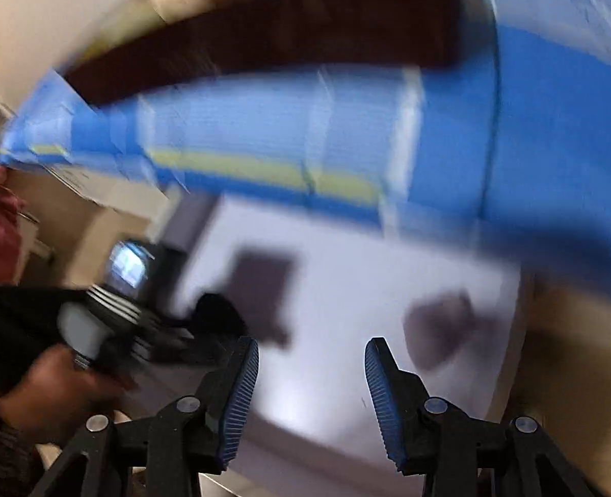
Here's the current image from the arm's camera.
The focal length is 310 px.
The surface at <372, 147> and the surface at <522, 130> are 7.1cm apart.
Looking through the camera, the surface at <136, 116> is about 18.7cm away.
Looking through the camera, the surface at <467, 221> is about 12.7cm away.
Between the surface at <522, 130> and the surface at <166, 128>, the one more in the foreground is the surface at <522, 130>.
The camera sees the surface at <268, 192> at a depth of 17.5cm.
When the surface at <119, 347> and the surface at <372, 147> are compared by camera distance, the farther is the surface at <119, 347>.
